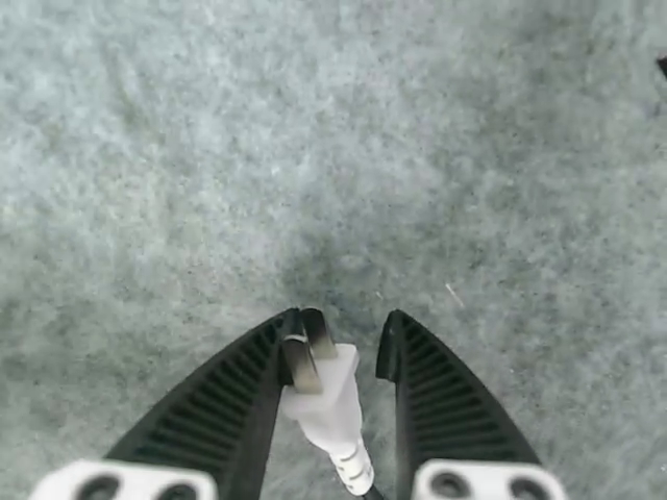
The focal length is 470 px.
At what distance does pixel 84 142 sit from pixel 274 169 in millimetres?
47

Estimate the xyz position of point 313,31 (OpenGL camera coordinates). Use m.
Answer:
(-0.004, 0.053, -0.117)

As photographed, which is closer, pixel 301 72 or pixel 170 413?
pixel 170 413

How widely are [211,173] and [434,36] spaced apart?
66mm

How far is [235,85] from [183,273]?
0.050 metres

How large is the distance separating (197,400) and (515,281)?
0.290 ft

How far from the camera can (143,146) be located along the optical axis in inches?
4.70

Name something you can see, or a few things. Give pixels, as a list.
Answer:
- white two-prong plug (324,401)

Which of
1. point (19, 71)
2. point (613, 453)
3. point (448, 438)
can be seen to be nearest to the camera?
point (448, 438)

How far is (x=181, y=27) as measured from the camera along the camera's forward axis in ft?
0.377

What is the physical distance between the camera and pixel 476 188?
0.415 feet

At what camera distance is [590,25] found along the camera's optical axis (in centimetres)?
12.1

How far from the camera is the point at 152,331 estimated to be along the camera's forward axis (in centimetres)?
12.6

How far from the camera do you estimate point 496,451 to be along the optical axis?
0.268ft

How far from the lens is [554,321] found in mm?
134

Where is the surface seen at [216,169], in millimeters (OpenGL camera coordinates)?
(-29, 20, -121)

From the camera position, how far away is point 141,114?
0.387ft

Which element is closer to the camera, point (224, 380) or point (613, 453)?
point (224, 380)
